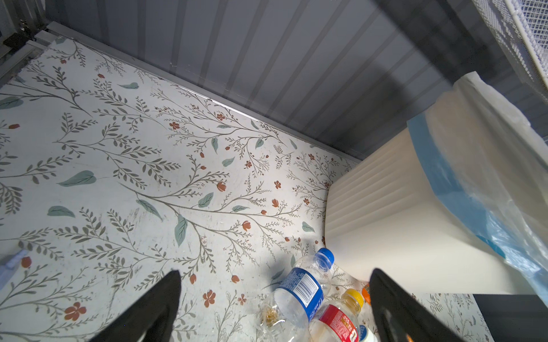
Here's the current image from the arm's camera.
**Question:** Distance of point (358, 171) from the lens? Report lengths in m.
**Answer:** Around 0.377 m.

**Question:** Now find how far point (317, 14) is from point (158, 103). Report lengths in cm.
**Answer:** approx 30.5 cm

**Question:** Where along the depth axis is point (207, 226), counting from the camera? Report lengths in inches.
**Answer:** It's 11.2 in away.

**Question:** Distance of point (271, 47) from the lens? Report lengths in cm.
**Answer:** 36.4 cm.

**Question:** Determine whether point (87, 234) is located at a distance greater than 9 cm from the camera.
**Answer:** yes

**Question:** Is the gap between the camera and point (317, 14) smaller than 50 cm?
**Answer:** yes

